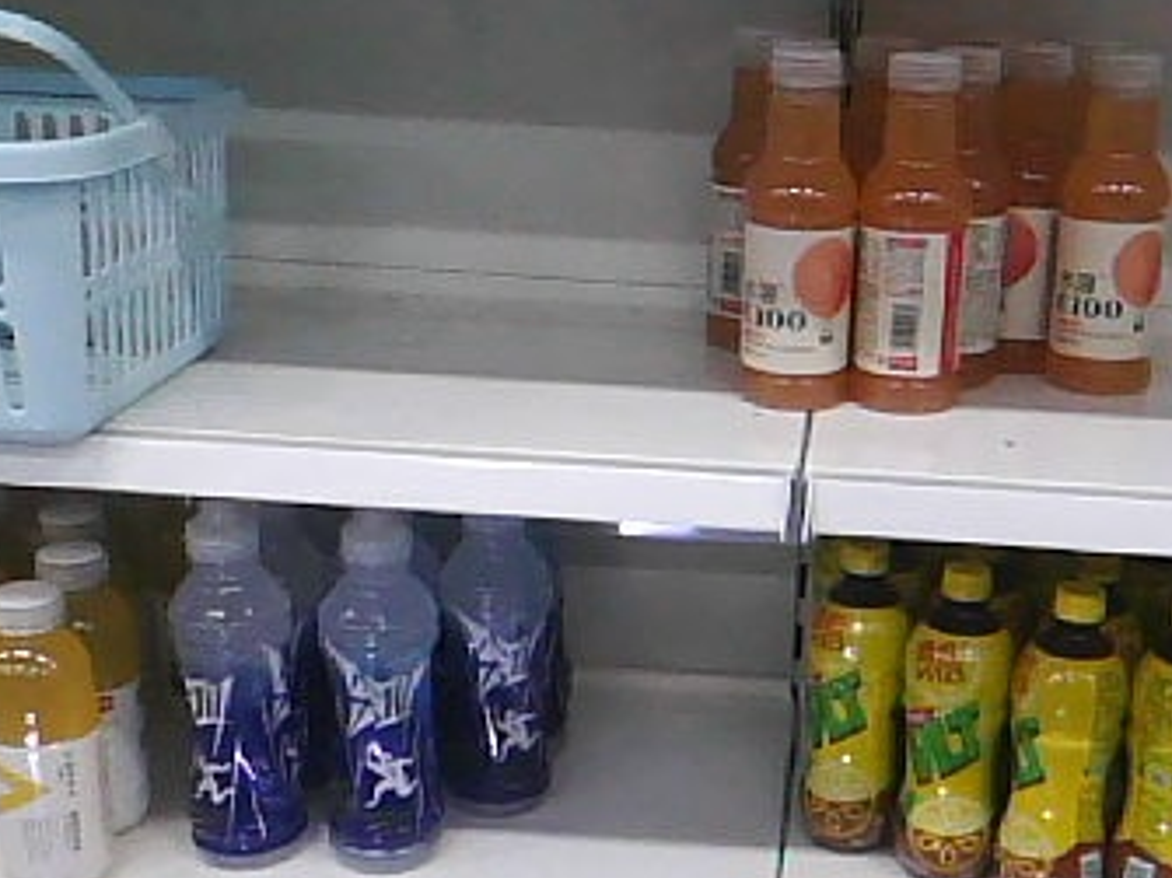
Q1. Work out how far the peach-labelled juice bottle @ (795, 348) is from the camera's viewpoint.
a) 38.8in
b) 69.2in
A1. a

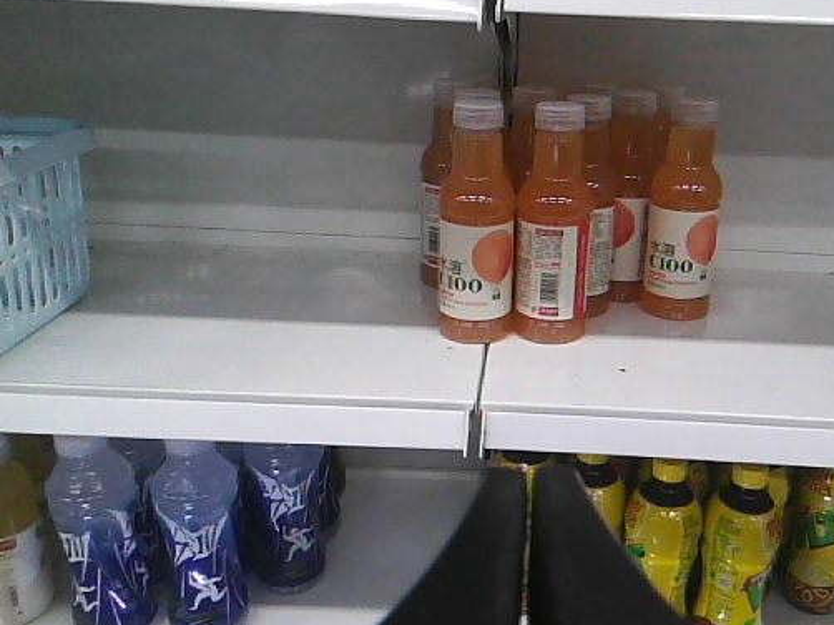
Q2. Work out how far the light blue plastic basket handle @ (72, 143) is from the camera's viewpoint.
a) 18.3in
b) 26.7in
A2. b

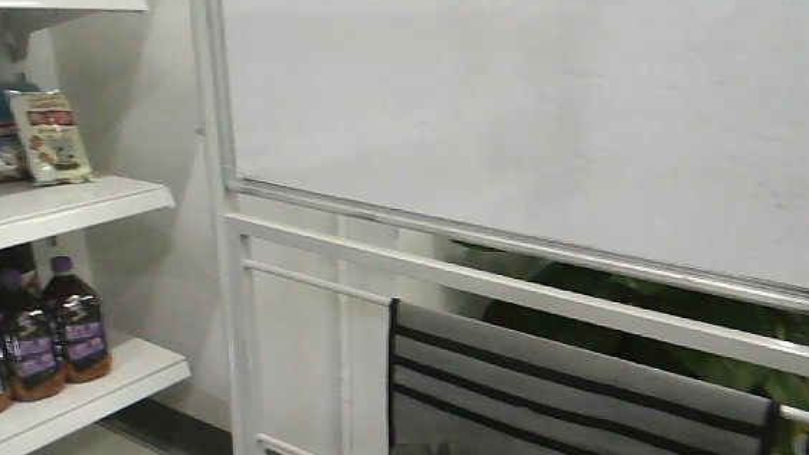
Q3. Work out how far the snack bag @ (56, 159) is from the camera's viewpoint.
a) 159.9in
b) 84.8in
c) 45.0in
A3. c

